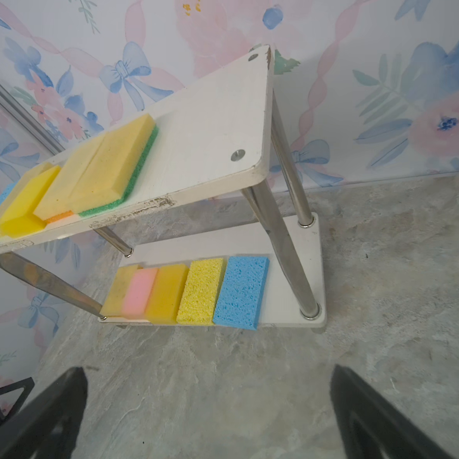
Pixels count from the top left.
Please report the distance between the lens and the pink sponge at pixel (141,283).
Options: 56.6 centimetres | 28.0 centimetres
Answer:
56.6 centimetres
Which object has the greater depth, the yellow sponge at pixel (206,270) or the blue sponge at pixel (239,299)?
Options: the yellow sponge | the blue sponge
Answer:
the yellow sponge
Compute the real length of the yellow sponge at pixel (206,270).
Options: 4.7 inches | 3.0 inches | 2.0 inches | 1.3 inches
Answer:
4.7 inches
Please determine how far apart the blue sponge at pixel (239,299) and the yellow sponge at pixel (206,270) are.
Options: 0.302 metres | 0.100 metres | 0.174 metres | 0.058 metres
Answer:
0.100 metres
